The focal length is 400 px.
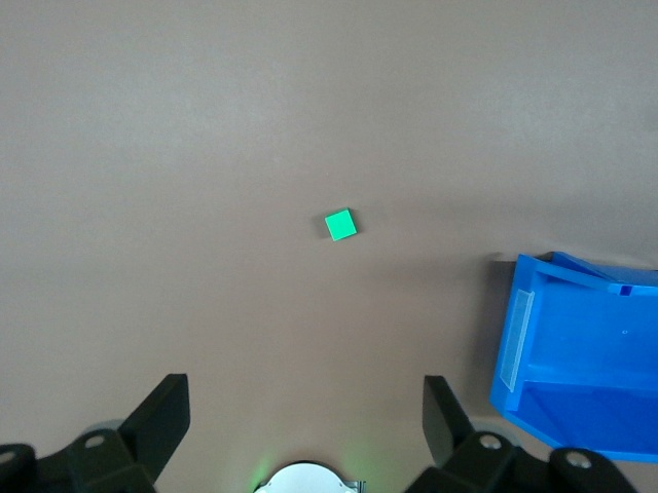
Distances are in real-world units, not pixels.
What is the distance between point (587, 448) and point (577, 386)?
0.142 meters

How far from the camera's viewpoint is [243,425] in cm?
66.3

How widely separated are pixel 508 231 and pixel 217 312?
0.454 m

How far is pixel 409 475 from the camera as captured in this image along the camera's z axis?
682 millimetres

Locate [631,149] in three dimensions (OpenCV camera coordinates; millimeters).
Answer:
(419, -142, 552)

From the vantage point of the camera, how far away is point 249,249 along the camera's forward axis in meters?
0.594

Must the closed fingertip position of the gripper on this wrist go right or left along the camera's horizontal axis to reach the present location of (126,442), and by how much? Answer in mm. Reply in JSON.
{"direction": "left", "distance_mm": 48}

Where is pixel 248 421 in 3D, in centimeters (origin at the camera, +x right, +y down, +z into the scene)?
(-14.0, 28.5, 66.1)

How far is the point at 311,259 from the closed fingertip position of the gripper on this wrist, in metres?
0.435

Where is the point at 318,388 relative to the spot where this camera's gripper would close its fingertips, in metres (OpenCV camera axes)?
(-0.012, 0.161, 0.480)

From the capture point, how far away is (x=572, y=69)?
53.2 centimetres

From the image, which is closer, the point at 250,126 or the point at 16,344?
the point at 250,126

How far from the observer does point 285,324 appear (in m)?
0.620

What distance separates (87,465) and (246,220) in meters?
0.504

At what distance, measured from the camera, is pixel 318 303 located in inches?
24.06

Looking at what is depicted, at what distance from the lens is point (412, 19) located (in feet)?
1.708

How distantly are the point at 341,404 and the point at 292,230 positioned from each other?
29.7 cm

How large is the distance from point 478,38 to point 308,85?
234 millimetres

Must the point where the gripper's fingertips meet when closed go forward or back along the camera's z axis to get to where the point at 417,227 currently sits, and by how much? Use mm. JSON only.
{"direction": "forward", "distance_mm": 416}

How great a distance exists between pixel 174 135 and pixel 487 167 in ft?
1.457

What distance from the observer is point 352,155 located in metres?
0.560

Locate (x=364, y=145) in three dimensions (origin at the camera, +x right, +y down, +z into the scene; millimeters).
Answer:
(45, -147, 556)

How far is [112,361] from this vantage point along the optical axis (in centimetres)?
64.1

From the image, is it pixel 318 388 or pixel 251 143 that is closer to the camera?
pixel 251 143

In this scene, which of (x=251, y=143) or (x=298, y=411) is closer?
(x=251, y=143)
